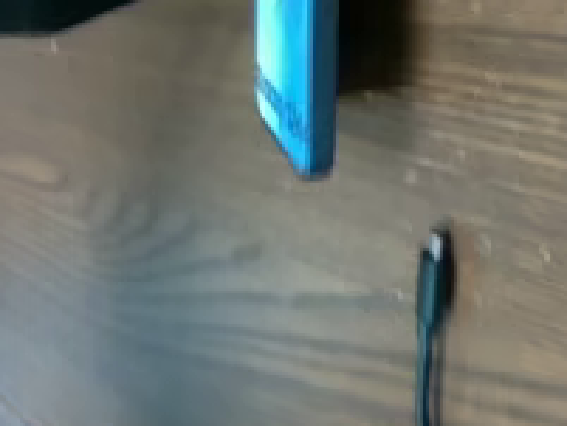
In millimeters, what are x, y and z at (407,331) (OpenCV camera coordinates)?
(42, 40, 308)

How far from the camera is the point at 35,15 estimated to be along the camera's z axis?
0.202 m

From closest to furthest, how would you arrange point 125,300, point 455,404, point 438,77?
1. point 438,77
2. point 455,404
3. point 125,300

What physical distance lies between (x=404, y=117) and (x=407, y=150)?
11 mm

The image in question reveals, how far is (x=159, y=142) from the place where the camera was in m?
0.427

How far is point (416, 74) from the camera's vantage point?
274mm

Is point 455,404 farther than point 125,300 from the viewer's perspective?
No

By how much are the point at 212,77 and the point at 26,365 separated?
366mm

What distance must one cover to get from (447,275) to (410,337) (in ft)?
0.110

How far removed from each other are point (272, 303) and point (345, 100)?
4.19 inches

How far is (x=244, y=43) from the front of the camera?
350 millimetres

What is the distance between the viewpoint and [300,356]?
1.218 feet

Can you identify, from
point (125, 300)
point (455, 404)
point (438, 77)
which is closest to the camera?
point (438, 77)

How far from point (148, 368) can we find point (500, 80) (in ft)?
1.006

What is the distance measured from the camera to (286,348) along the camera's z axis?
0.378 m

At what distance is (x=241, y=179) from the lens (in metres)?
0.376

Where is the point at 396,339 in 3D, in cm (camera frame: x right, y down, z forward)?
(3.9, 4.3, 31.6)

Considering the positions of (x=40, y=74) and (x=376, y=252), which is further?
(x=40, y=74)

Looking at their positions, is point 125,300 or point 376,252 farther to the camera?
point 125,300

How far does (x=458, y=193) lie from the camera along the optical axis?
10.68 inches

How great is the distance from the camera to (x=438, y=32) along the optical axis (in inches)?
10.29

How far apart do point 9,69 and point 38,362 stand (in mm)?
198

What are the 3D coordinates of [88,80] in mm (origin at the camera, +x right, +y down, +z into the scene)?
(-90, -65, 475)
